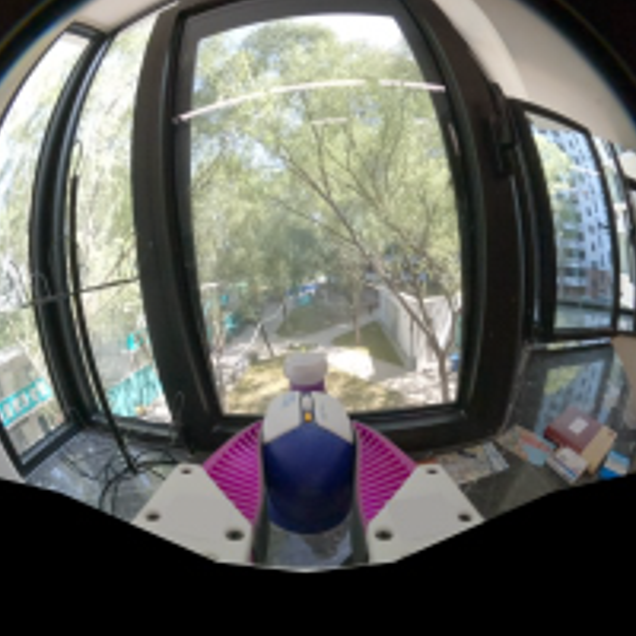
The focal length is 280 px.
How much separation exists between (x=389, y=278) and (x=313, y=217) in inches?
6.89

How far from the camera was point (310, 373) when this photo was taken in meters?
0.385

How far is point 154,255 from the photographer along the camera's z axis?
0.435m

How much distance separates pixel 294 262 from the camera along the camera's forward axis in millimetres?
493

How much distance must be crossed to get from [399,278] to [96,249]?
66.0 cm

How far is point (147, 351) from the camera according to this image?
1.783 ft

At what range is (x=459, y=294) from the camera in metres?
0.496

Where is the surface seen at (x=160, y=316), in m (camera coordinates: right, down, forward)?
(-0.297, -0.004, 0.468)

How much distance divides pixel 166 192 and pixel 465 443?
79.0 cm

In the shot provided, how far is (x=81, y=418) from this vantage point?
1.948 feet

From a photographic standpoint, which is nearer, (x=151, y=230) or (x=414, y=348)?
(x=151, y=230)

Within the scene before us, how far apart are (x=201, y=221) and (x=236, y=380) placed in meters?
0.333

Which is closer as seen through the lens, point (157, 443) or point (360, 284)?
point (360, 284)

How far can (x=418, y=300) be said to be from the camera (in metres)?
0.504

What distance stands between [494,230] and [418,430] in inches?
15.82

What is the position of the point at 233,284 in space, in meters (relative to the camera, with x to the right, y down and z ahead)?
(-0.159, -0.064, 0.509)

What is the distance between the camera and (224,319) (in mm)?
530

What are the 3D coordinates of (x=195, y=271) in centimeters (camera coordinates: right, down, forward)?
(-23.6, -9.0, 49.9)

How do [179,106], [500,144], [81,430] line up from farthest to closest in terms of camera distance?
[81,430], [179,106], [500,144]

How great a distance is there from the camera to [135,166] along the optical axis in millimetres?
388

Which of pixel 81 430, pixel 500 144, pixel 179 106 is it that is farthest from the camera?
pixel 81 430

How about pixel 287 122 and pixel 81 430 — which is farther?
pixel 81 430

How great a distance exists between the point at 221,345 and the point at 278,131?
43.3cm
